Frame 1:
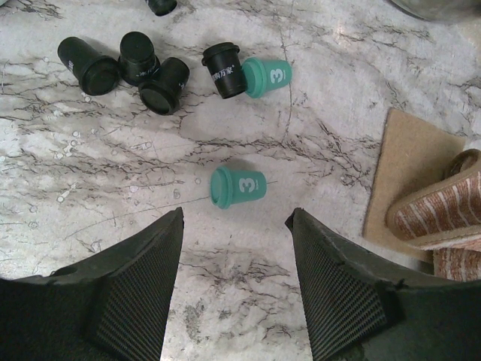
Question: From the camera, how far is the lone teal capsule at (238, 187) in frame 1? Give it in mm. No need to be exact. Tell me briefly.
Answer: Estimated at 242mm.

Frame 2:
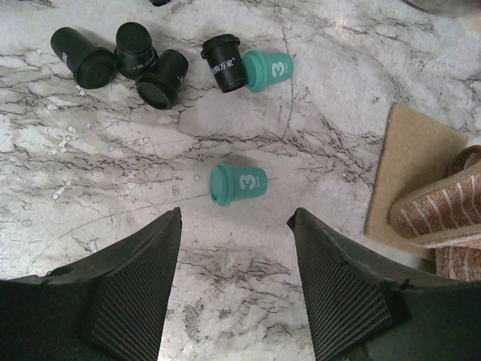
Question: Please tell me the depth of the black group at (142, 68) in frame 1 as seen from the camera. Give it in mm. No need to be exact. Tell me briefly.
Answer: Looks like 236mm.

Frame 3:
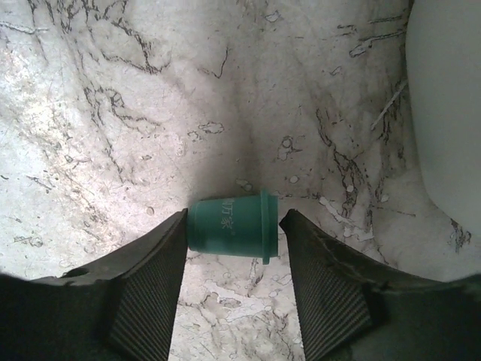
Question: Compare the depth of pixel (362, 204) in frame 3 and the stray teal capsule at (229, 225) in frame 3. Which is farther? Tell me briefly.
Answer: Pixel (362, 204) in frame 3 is the farther one.

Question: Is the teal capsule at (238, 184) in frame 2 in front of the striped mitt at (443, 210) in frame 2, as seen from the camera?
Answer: yes

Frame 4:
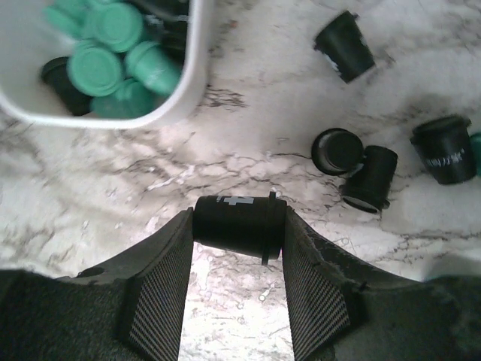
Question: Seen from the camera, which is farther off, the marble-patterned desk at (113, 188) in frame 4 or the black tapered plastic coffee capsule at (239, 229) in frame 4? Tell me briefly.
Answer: I'd go with the marble-patterned desk.

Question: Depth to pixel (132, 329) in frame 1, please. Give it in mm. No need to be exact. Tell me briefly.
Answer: Maybe 79mm.

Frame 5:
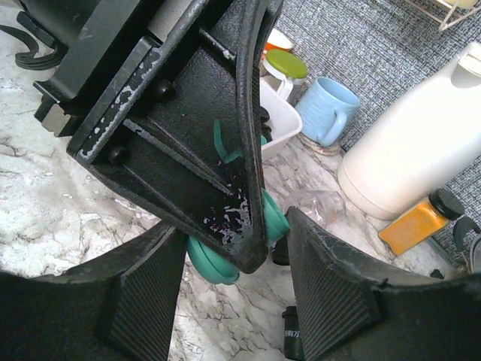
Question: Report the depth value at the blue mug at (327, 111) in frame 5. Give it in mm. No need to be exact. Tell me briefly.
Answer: I'd say 494mm.

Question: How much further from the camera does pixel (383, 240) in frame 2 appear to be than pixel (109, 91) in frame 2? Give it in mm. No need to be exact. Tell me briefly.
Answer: Approximately 39mm.

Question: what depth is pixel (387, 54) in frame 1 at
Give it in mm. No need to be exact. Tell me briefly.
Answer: Depth: 339mm.

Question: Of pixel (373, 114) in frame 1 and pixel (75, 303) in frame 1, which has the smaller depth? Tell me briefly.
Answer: The closer one is pixel (75, 303) in frame 1.

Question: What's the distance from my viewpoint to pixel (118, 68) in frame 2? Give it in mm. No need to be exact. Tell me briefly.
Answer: 242mm or so.

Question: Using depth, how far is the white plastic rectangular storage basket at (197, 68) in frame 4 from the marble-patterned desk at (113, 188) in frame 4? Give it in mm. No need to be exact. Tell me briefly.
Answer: Roughly 140mm.

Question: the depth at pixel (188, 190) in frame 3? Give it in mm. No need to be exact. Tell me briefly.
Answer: The depth is 154mm.

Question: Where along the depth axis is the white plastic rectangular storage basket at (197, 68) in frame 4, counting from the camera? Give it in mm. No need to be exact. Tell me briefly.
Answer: Its depth is about 196mm.

